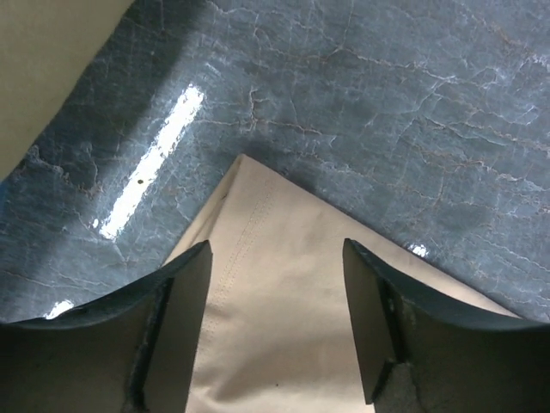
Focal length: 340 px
In this image, the depth of pixel <32, 302> is roughly 18.9 centimeters.
The segment joining pixel <55, 92> and pixel <329, 358> has a length of 20.7 centimeters.
The depth of pixel <150, 134> is 17.0 centimeters.
The distance separating pixel <436, 204> and pixel <389, 212> is roughly 2.9 centimeters.
From the lens, pixel <329, 358> is about 22.1 centimeters away.
